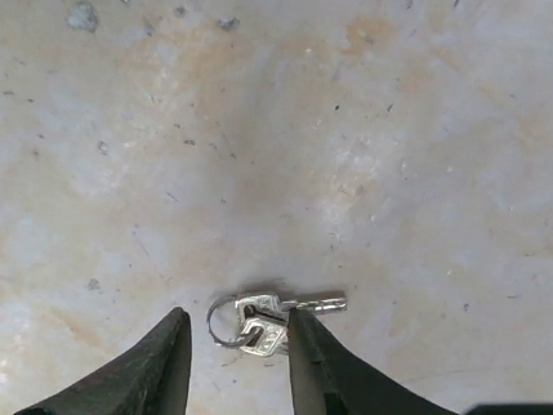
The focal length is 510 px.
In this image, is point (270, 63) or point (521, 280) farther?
point (521, 280)

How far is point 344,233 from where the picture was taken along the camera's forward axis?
179mm

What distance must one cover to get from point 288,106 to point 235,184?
31 mm

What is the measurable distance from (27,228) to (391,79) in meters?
0.132

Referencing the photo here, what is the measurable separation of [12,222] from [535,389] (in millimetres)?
213

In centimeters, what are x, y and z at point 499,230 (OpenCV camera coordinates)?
(7.8, 0.8, 18.0)

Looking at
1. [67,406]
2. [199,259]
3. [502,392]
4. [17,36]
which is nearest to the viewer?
[67,406]

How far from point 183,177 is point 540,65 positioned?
118 millimetres

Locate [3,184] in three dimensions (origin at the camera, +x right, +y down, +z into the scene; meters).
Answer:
(-0.093, -0.008, 0.168)

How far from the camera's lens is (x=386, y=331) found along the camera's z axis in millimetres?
193

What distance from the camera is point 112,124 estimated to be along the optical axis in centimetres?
16.3

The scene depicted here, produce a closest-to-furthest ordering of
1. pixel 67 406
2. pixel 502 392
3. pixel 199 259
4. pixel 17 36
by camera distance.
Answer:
pixel 67 406, pixel 17 36, pixel 199 259, pixel 502 392

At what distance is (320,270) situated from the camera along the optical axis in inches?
7.20

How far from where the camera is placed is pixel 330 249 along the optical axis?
181mm

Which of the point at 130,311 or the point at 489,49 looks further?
the point at 130,311

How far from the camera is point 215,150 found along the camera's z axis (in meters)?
0.167

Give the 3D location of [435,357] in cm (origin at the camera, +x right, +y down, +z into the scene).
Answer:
(6.3, 5.9, 19.8)

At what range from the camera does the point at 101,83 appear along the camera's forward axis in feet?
0.519

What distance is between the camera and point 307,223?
17.7 cm

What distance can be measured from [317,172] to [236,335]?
0.070 meters

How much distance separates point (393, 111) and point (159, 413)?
0.118 m

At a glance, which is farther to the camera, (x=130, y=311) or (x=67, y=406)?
(x=130, y=311)

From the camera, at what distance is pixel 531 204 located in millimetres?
178
